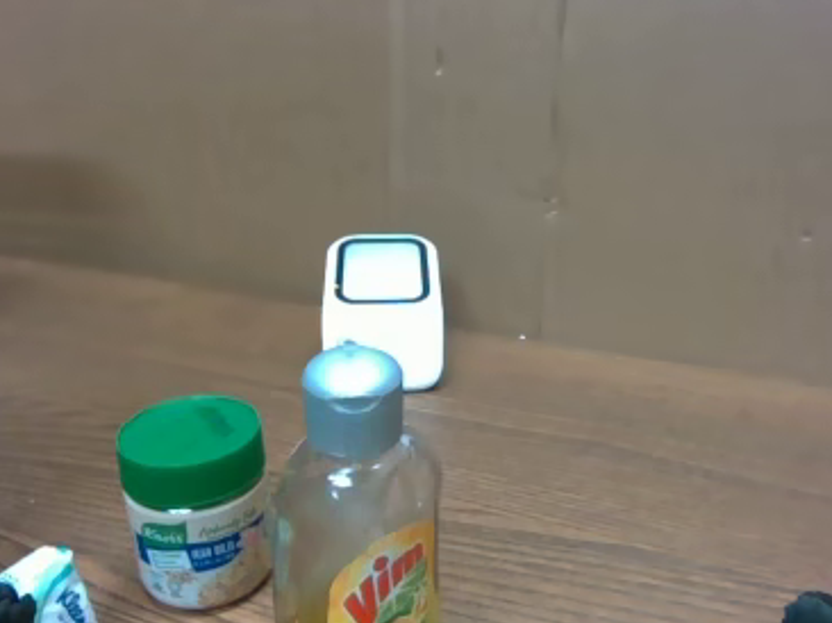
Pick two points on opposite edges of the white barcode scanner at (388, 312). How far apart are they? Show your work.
Real size ≈ 9.1 cm
Endpoints: (321, 312), (444, 312)
Size in the image = 444 − 321 = 123 px
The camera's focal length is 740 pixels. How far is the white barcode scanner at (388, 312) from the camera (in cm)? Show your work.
Depth = focal length × real size / size in the image = 740 × 9.1 / 123 = 54.7 cm
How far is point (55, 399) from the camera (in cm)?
55.1
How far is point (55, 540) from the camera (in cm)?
40.1
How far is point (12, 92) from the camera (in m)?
0.810
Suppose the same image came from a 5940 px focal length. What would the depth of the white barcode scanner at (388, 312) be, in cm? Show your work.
Depth = focal length × real size / size in the image = 5940 × 9.1 / 123 = 439.5 cm
